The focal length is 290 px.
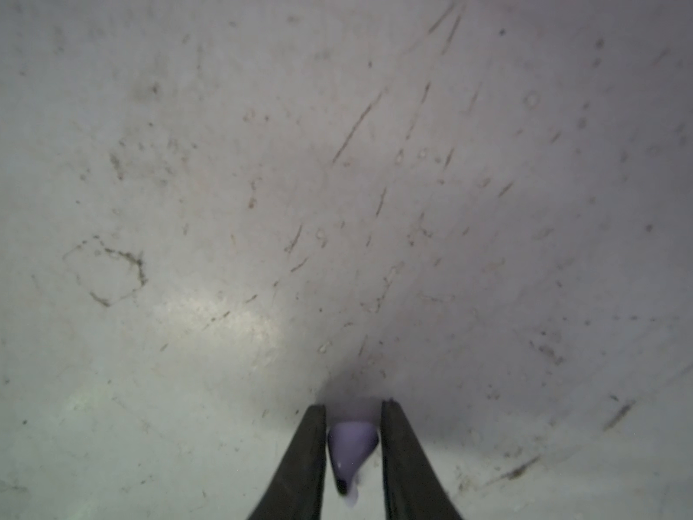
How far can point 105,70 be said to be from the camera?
0.07 metres

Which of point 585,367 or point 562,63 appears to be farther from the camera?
point 585,367

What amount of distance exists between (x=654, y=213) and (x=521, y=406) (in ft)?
0.21

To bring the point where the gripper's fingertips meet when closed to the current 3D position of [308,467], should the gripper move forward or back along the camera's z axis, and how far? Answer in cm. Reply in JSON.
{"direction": "back", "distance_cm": 2.7}

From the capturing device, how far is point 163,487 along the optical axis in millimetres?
111

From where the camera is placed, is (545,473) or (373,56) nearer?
(373,56)

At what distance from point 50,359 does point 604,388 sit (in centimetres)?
18.0

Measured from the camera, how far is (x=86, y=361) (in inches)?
3.87

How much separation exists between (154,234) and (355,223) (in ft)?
0.19

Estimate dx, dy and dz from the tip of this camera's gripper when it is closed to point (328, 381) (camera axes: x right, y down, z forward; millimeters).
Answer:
(-6, -11, 1)

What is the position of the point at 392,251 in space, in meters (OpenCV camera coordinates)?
(0.013, -0.002, 0.084)

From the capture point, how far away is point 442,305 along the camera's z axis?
0.09 meters

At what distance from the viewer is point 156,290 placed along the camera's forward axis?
0.09 metres

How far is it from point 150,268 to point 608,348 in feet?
0.46

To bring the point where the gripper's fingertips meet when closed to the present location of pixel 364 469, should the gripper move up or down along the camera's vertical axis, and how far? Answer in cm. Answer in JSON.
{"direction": "down", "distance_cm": 2.1}

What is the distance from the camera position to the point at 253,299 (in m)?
0.09

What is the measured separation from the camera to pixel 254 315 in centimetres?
9.1

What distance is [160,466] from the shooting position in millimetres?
108

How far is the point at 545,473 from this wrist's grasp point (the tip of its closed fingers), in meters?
0.07

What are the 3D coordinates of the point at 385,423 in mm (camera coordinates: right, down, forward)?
(11, 44, 85)

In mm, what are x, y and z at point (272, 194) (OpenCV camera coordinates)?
(-21, -17, 81)

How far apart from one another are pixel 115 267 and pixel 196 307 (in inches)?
1.03

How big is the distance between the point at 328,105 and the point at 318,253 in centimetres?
3.7

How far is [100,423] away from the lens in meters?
0.10
